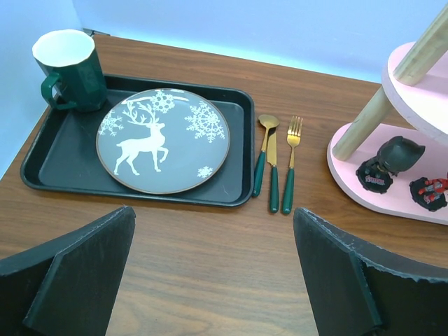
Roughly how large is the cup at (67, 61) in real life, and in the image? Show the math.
Real span ≈ 12.2 cm
Edges: (60, 30), (78, 110)
Apparent span = √((78 − 60)² + (110 − 30)²) = 82 px
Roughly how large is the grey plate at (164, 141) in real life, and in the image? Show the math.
Real span ≈ 21.0 cm
Edges: (96, 141), (229, 141)
Apparent span = 229 − 96 = 133 px
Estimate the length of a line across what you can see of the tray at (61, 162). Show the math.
Real span ≈ 33.9 cm
Edges: (40, 129), (253, 149)
Apparent span = √((253 − 40)² + (149 − 129)²) = 214 px
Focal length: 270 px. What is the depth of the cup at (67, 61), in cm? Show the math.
Distance = focal length × real span / apparent span = 270 × 12.2 / 82 = 40.2 cm
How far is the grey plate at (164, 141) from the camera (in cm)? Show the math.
Distance = focal length × real span / apparent span = 270 × 21.0 / 133 = 42.6 cm
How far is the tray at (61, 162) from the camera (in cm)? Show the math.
Distance = focal length × real span / apparent span = 270 × 33.9 / 214 = 42.8 cm
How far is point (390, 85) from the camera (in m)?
0.31
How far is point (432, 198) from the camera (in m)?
0.42
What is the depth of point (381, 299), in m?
0.07
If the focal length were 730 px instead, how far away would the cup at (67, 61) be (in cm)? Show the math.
Distance = focal length × real span / apparent span = 730 × 12.2 / 82 = 108.6 cm
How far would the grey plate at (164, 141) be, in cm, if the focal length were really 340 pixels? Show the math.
Distance = focal length × real span / apparent span = 340 × 21.0 / 133 = 53.7 cm
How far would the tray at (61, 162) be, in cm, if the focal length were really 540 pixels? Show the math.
Distance = focal length × real span / apparent span = 540 × 33.9 / 214 = 85.5 cm
